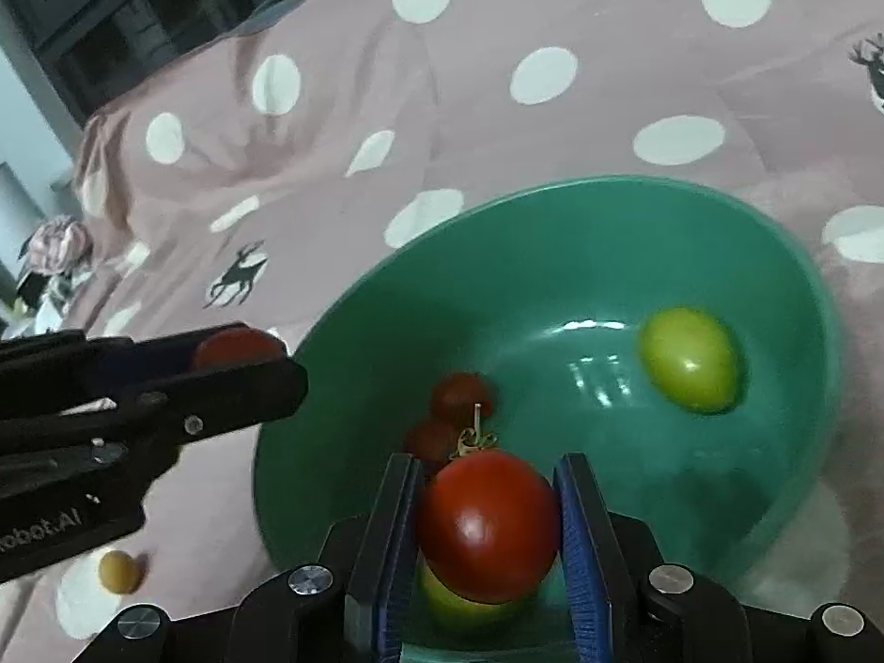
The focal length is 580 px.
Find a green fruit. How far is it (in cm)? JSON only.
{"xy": [687, 350], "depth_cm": 21.9}
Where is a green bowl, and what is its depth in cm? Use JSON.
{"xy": [535, 291], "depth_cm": 28.3}
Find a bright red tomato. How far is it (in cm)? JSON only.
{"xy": [233, 346], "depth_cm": 16.2}
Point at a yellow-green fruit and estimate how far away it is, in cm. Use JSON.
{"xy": [452, 613], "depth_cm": 18.0}
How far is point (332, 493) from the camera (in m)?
0.226
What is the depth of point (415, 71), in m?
0.580
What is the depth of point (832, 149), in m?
0.322
